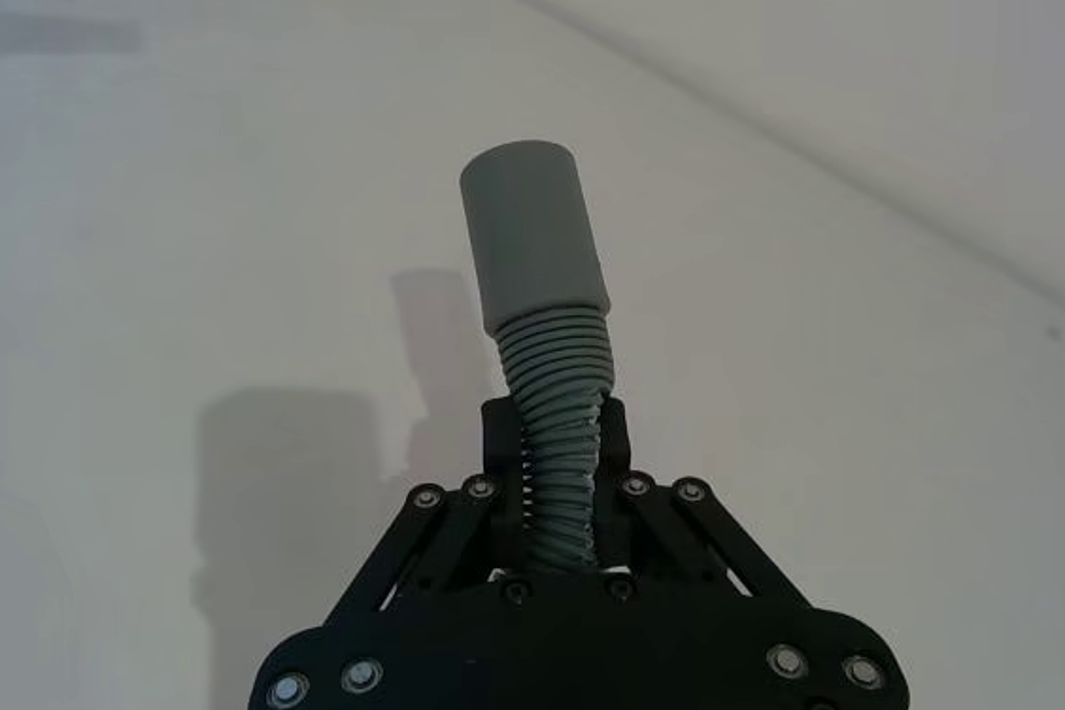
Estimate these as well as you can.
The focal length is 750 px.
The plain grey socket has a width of 3 cm.
